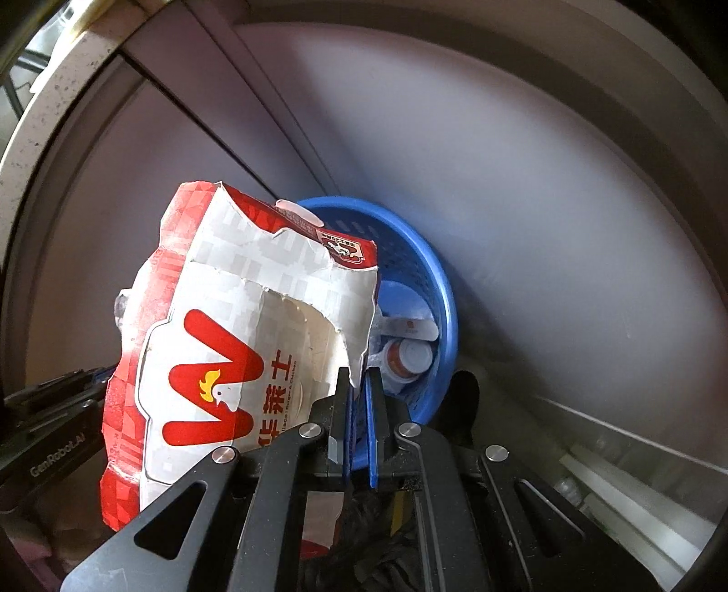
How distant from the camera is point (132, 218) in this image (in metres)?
0.147

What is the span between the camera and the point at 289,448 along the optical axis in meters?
0.066

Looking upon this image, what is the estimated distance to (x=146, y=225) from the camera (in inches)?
6.38

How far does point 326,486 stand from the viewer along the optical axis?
63 millimetres

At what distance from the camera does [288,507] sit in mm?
47

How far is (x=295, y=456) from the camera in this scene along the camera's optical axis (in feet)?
0.209

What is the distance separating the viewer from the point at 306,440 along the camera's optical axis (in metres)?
0.070

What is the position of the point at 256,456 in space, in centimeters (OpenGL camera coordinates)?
(-2.9, -4.3, -6.7)

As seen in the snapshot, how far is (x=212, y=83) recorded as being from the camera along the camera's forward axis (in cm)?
12.7

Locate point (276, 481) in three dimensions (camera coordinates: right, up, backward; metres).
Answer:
(-0.019, -0.042, -0.054)

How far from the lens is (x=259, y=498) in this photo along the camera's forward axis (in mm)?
48
